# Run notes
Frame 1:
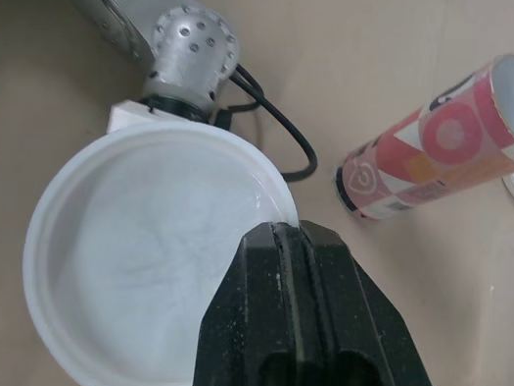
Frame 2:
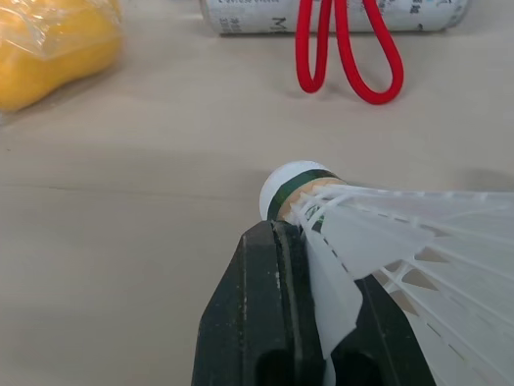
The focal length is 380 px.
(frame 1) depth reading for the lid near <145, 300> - 106 millimeters.
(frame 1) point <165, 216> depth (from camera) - 109 millimeters.
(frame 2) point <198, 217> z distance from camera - 126 millimeters.
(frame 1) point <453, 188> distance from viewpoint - 248 millimeters.
